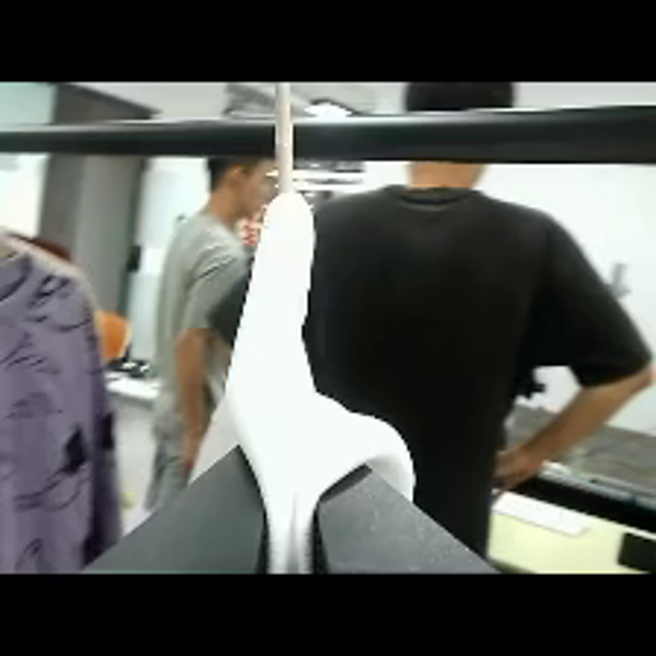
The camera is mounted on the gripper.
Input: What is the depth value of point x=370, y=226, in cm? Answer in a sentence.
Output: Relative to the camera, point x=370, y=226 sits at a depth of 99.7cm.
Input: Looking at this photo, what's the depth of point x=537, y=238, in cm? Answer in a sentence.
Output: From the lens, point x=537, y=238 is about 96.4cm away.
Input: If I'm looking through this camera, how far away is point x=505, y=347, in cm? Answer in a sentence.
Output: The distance from the camera to point x=505, y=347 is 97.1cm.
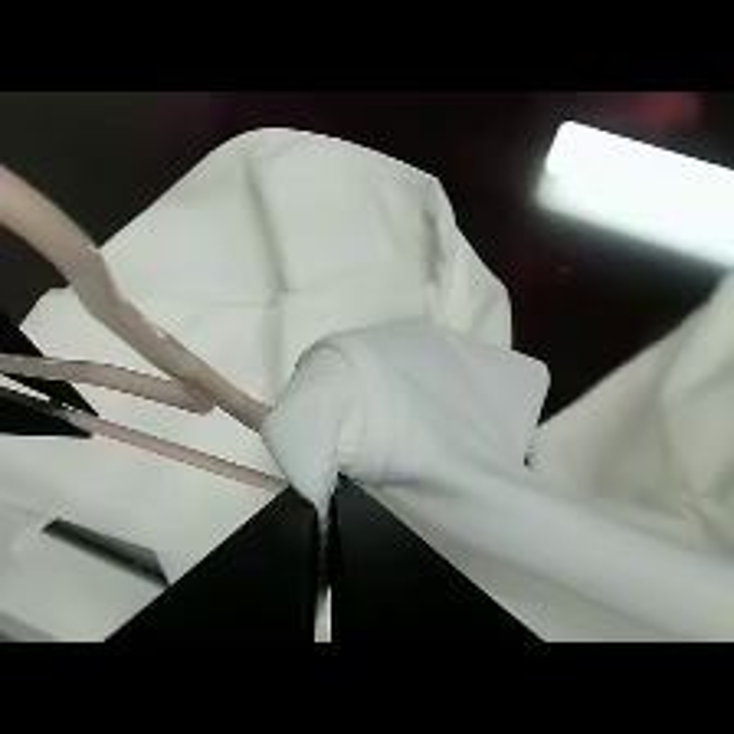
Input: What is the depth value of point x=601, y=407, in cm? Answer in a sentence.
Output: Relative to the camera, point x=601, y=407 sits at a depth of 46.9cm.
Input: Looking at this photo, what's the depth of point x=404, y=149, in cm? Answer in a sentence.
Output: From the lens, point x=404, y=149 is about 49.8cm away.
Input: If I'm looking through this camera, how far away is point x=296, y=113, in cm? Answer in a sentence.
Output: The distance from the camera to point x=296, y=113 is 51.4cm.
